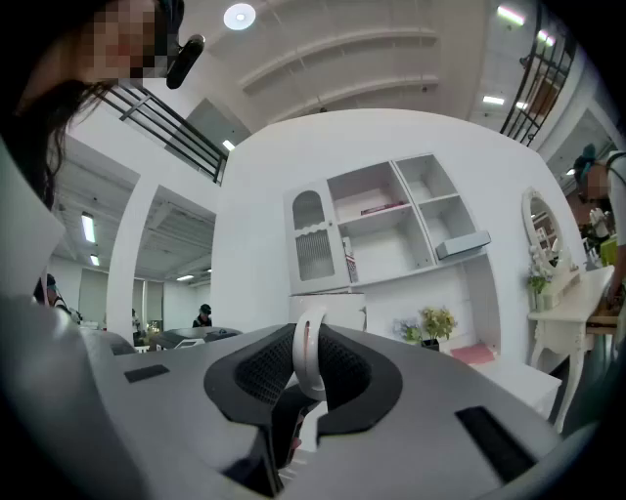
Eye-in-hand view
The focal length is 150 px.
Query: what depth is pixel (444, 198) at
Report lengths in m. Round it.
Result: 0.6m
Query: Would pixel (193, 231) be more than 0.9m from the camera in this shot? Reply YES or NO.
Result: YES
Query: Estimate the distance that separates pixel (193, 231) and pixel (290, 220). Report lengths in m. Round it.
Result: 2.5m
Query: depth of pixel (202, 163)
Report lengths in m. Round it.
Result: 1.8m
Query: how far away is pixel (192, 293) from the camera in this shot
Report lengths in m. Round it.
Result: 5.0m
